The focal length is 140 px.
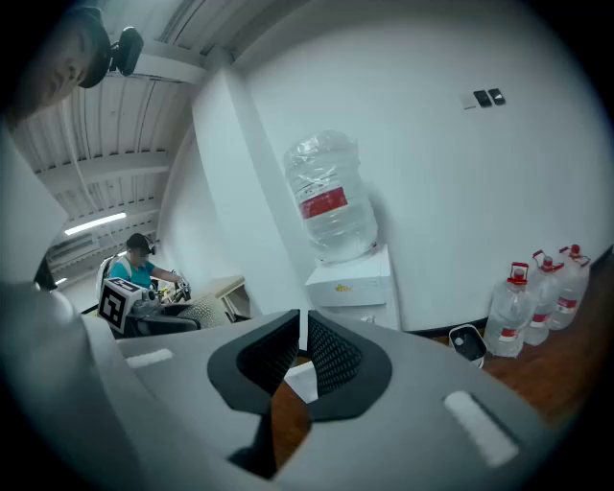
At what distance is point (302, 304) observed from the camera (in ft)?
2.879

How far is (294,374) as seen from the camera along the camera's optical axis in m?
0.587

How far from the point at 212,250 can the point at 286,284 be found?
1.574m

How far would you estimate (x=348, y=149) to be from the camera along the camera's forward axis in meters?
0.401

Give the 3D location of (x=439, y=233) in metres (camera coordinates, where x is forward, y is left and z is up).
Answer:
(0.599, -0.692, 0.048)

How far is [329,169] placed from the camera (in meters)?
0.402

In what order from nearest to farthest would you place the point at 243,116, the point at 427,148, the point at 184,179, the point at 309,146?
the point at 309,146
the point at 427,148
the point at 243,116
the point at 184,179

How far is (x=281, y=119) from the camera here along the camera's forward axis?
0.793 m

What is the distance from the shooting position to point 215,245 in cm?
178.3

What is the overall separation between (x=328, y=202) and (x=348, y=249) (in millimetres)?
173

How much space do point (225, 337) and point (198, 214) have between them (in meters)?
2.345

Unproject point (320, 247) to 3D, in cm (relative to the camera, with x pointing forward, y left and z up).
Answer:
(51.2, -4.9, -1.9)

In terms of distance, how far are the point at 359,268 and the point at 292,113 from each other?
0.998 m

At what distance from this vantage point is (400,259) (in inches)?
29.17

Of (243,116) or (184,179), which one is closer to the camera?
(243,116)

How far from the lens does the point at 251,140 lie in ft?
2.455

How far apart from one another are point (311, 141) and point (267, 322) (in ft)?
1.605

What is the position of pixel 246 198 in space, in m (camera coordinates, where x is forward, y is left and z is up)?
(0.823, 0.370, 0.272)

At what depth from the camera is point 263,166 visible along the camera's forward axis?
0.786 m

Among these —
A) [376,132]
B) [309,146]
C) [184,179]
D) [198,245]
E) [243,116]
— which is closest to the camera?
[309,146]

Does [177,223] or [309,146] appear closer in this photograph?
[309,146]

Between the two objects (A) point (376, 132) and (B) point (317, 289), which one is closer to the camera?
(B) point (317, 289)

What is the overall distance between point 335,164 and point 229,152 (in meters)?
0.777
